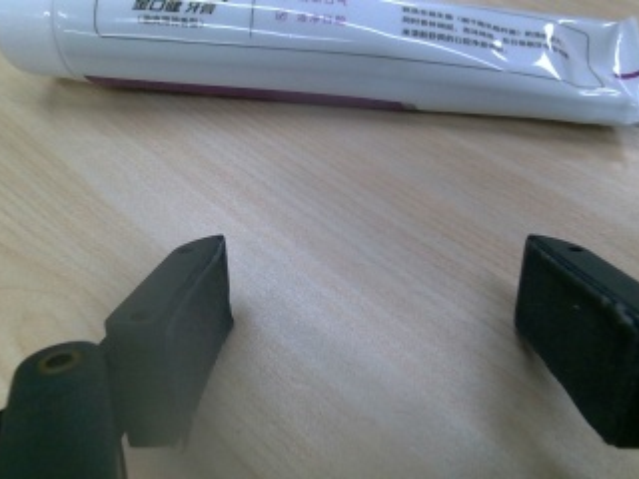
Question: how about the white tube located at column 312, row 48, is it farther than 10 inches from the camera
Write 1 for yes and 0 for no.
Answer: 0

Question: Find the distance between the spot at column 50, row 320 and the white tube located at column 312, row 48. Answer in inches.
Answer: 3.9 inches

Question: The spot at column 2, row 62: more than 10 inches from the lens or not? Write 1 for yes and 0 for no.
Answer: 0

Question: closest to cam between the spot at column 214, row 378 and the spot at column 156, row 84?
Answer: The spot at column 214, row 378

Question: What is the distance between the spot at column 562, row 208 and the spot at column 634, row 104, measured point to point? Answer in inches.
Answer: 1.6 inches

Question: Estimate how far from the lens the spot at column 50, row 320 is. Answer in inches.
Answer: 4.3 inches

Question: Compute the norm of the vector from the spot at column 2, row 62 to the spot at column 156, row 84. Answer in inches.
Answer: 2.6 inches

